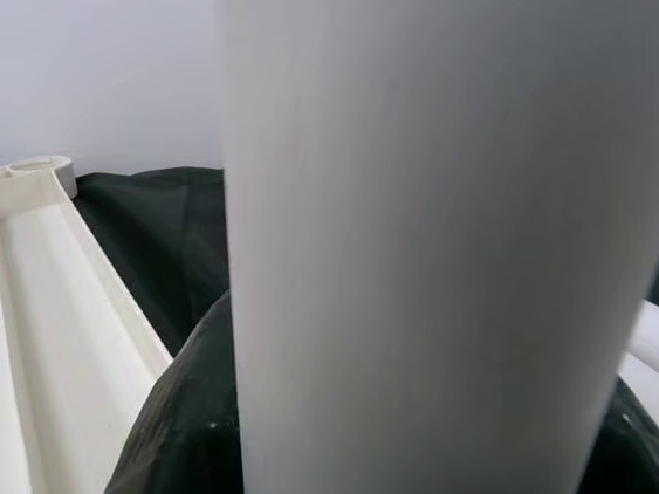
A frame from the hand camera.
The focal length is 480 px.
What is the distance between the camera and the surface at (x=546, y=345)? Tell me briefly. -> About 5.3 centimetres.
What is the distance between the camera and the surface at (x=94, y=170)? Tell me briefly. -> About 52.4 centimetres.
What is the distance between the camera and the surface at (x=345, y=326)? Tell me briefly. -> About 5.3 centimetres.
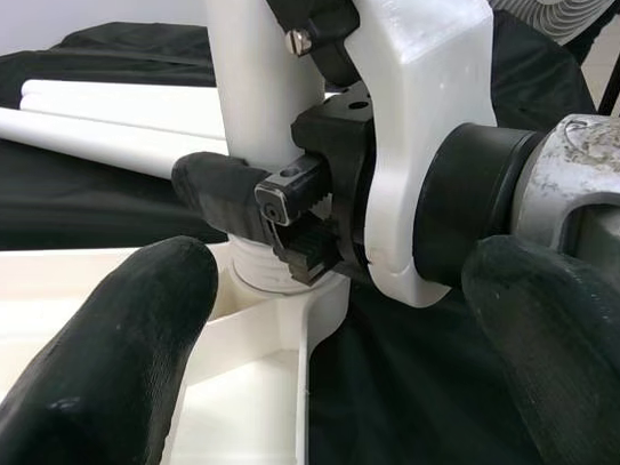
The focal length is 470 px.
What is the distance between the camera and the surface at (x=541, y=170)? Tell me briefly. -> About 10.7 centimetres.
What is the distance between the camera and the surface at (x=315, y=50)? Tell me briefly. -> About 12.2 centimetres.
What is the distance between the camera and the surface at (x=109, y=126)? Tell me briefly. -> About 37.0 centimetres.
